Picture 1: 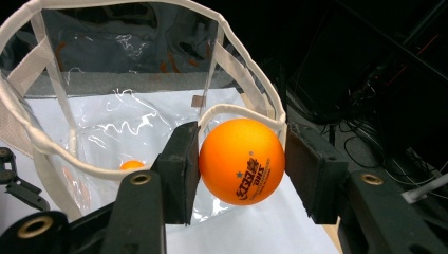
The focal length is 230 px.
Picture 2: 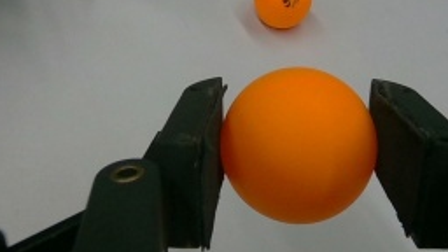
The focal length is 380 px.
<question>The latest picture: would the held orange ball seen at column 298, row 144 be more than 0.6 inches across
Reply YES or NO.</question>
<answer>YES</answer>
